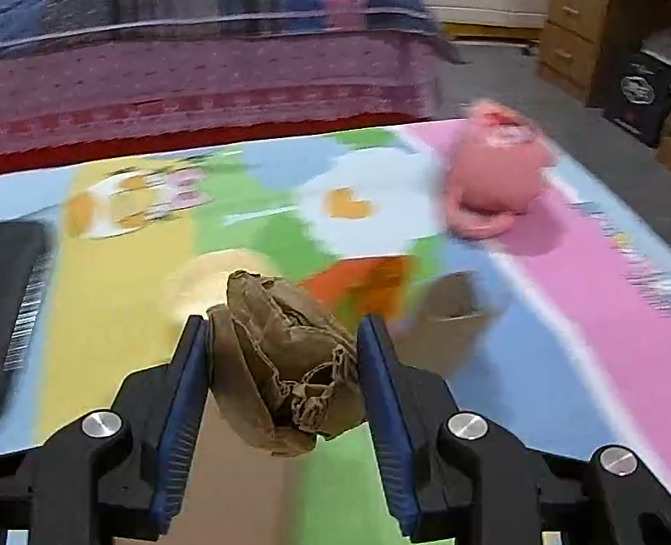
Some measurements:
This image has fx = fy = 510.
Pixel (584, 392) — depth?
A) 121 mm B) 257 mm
B
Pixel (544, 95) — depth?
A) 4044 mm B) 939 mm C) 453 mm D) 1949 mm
D
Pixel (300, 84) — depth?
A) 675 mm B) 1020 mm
B
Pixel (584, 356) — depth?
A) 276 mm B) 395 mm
A
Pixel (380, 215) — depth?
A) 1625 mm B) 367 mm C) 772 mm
B
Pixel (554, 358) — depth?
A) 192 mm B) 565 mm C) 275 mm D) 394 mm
C
